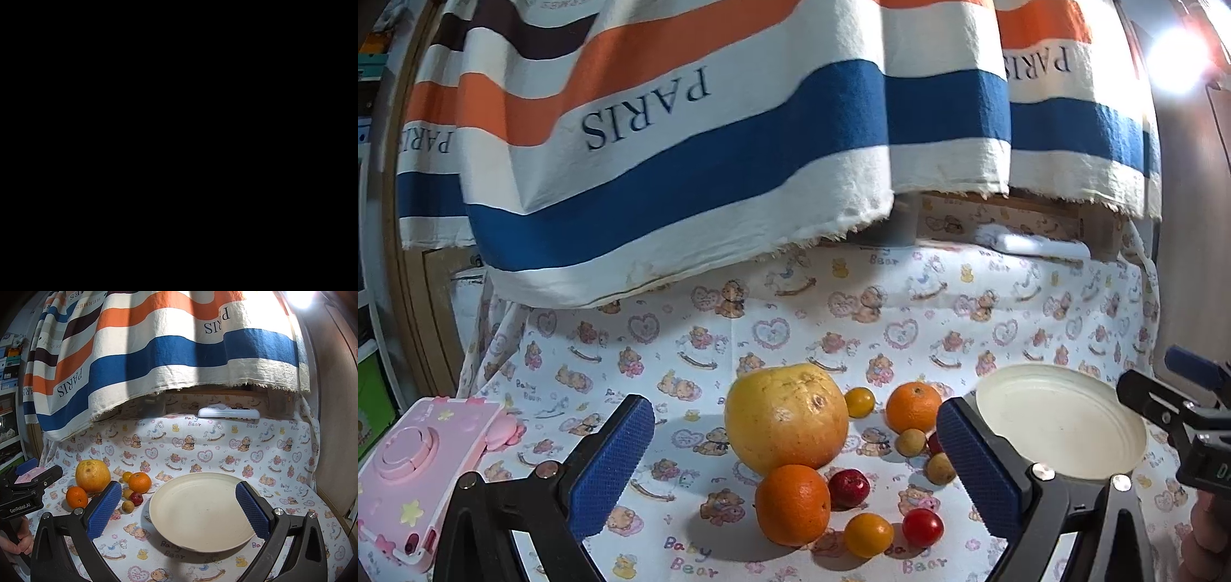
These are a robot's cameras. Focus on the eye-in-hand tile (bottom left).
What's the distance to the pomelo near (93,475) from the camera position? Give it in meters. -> 0.229 meters
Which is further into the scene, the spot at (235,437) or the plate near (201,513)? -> The spot at (235,437)
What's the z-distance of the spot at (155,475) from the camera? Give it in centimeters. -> 34.0 centimeters
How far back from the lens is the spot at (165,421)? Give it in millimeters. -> 313 millimeters
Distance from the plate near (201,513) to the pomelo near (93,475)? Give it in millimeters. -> 217 millimeters
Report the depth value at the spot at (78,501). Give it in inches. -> 7.5 inches
